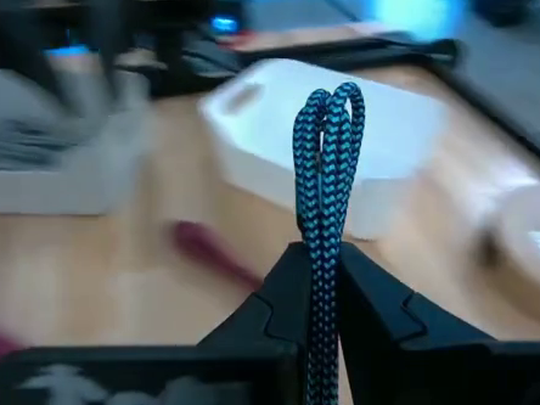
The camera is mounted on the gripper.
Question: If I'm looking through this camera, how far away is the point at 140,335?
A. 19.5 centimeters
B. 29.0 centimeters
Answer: B

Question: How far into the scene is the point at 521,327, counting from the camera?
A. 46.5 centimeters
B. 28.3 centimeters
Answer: B

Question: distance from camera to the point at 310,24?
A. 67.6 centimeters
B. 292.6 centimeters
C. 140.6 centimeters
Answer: B

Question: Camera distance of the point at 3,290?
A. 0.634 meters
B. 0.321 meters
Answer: B

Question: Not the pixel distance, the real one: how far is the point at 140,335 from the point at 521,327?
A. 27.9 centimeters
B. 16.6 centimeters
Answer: A

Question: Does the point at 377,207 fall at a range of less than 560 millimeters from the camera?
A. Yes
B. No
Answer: A

